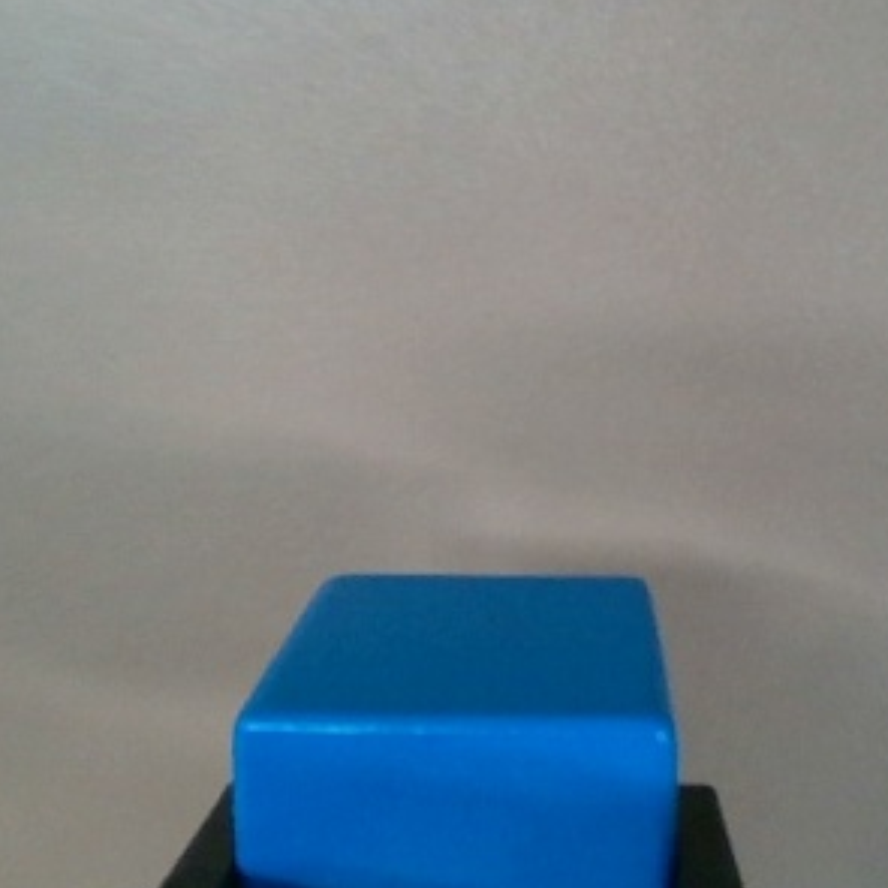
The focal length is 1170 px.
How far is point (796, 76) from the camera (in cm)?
20.9
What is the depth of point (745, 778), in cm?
23.8
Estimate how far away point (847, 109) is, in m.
0.210
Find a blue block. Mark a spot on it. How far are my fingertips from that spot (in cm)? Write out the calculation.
Where the fingertips would meet: at (478, 850), depth ~ 16.4 cm
Blue block: at (459, 775), depth ~ 12.6 cm
Forward = object depth - fingertip depth = 12.6 - 16.4 = -3.8 cm
Right of the fingertips ~ 0.0 cm
Down from the fingertips ~ -2.2 cm
Straight-line distance = sqrt(forward**2 + right**2 + down**2) = sqrt((-3.8)**2 + 0.0**2 + (-2.2)**2) = 4.4 cm
